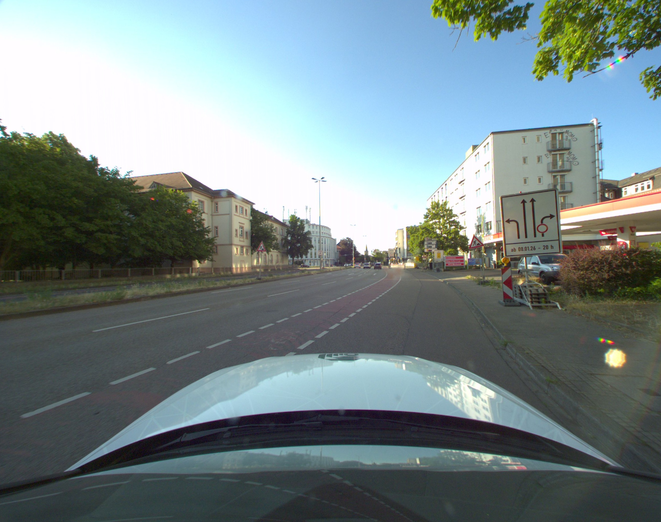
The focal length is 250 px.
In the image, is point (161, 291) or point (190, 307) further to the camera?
point (161, 291)

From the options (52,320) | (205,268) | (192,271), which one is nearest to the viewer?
(52,320)

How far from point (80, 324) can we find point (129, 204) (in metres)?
23.2

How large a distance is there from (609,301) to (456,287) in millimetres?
7358

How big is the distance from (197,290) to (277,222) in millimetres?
56025

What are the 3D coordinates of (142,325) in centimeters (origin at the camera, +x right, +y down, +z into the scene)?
(-465, 158, 597)

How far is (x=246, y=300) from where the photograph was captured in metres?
9.91

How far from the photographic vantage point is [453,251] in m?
35.3

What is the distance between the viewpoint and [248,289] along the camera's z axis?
1393 cm

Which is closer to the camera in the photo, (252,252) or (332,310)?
(332,310)

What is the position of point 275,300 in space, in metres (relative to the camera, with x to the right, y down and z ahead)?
(-2.41, 1.62, 9.96)

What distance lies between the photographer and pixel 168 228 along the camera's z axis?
27.6 meters

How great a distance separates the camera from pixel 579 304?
6.52 metres

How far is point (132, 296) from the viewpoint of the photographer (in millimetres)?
9821

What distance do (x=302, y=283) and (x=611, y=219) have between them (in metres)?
20.3

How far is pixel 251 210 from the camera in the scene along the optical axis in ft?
157

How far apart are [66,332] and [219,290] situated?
26.2 ft

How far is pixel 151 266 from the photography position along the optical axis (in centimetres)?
3154

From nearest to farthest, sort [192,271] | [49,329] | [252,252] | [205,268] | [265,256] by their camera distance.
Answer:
[49,329] → [192,271] → [205,268] → [252,252] → [265,256]

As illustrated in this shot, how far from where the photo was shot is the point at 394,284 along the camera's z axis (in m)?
17.0

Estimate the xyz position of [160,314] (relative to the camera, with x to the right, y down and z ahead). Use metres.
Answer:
(-5.11, 1.59, 7.22)

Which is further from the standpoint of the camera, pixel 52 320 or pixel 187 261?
pixel 187 261

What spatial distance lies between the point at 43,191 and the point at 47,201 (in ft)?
13.8
